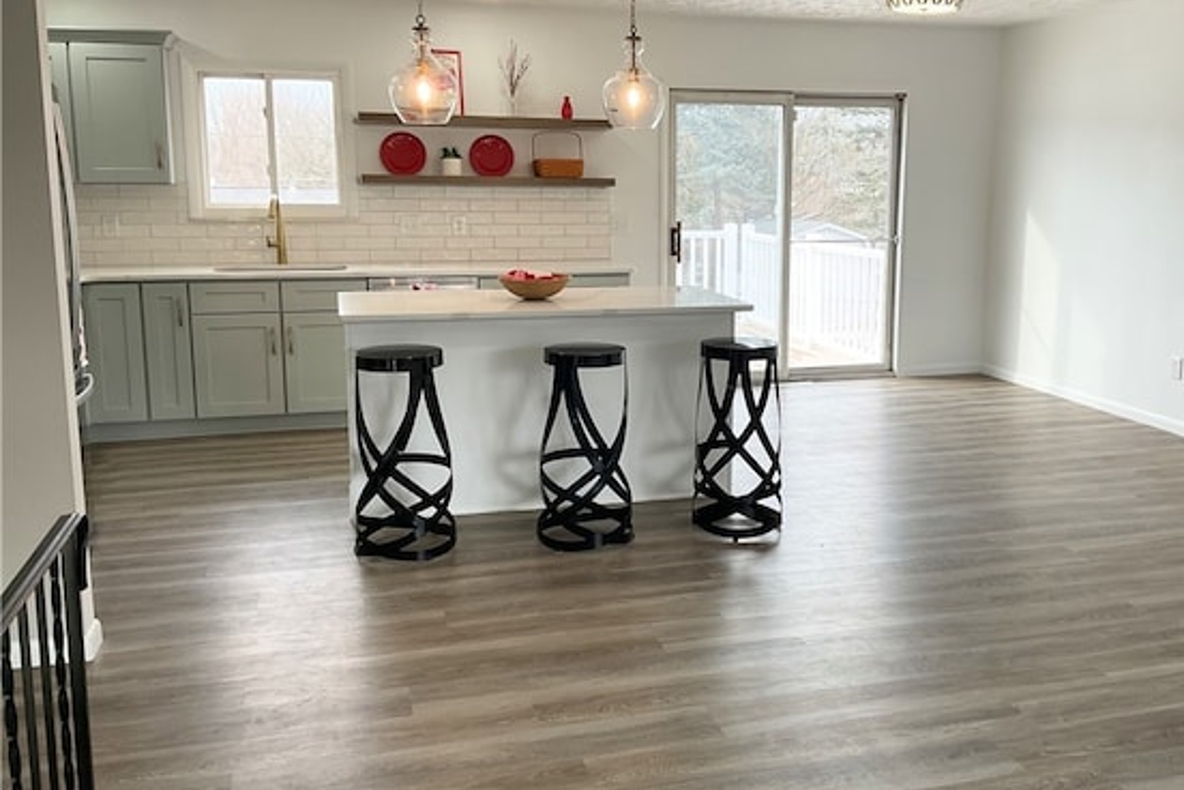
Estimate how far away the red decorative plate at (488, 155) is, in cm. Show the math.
Opposite edges: (467, 155), (514, 155)
Actual size ≈ 29.4 cm
Apparent size = 514 − 467 = 47 px
Focal length ≈ 1080 px
Distance = focal length × actual size ÷ apparent size = 1080 × 29.4 ÷ 47 = 675.6 cm
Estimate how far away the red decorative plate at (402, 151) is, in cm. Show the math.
Opposite edges: (378, 153), (427, 153)
Actual size ≈ 29.6 cm
Apparent size = 427 − 378 = 49 px
Distance = focal length × actual size ÷ apparent size = 1080 × 29.6 ÷ 49 = 652.4 cm
